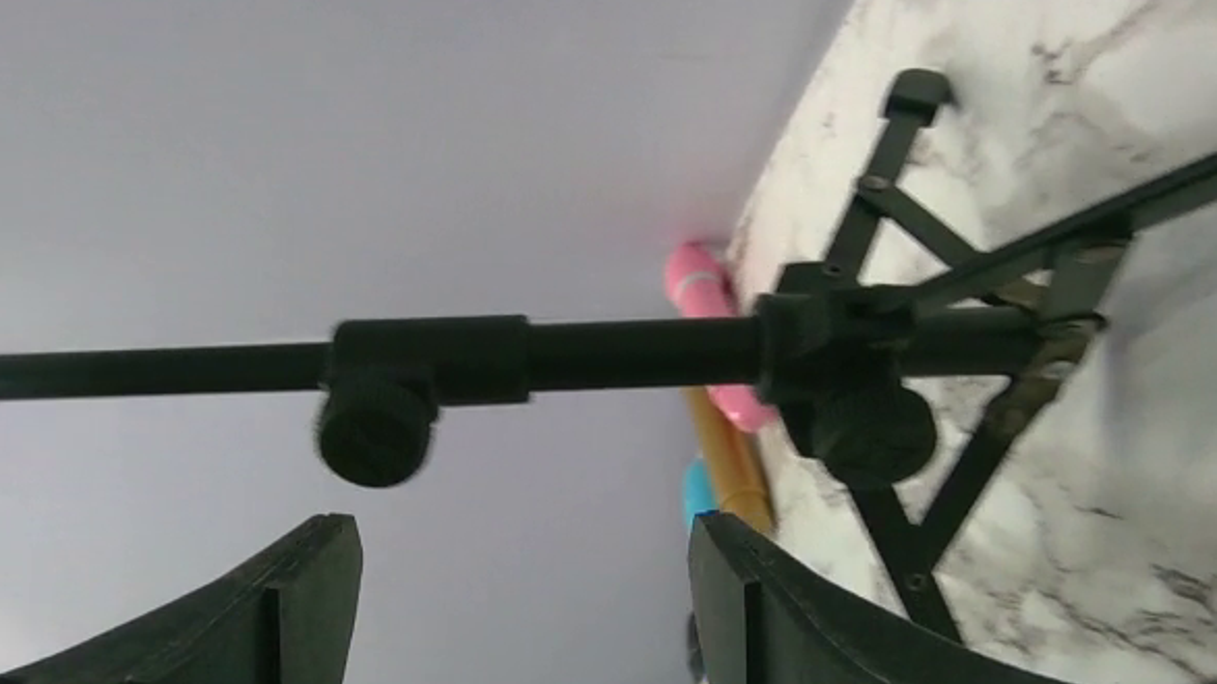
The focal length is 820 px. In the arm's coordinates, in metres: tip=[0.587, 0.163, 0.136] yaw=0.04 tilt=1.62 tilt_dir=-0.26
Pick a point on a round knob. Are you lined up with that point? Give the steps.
Round knob: pixel (376, 425)
Spot straight below the gripper: (1186, 541)
Offset right in the picture ~ 0.009 m, ignoring height (the point only appears left of the landing spot because of the viewpoint)
Offset up in the picture ~ -0.015 m, ignoring height (the point only appears above the landing spot because of the viewpoint)
Picture right, in the arm's axes = (cos(yaw), sin(yaw)) = (cos(0.04), sin(0.04)) = (0.999, 0.040)
Picture up, in the arm's axes = (-sin(yaw), cos(yaw)) = (-0.040, 0.999)
Move = offset right * picture right + offset up * picture up = 0.009 * (0.999, 0.040) + (-0.015) * (-0.040, 0.999) = (0.010, -0.015) m
Goal = tip + move = (0.587, 0.163) + (0.010, -0.015) = (0.597, 0.148) m
Distance to move = sqrt(0.010**2 + (-0.015)**2) = 0.018 m
Lined up (within 0.02 m)? 0.018 < 0.02, so yes
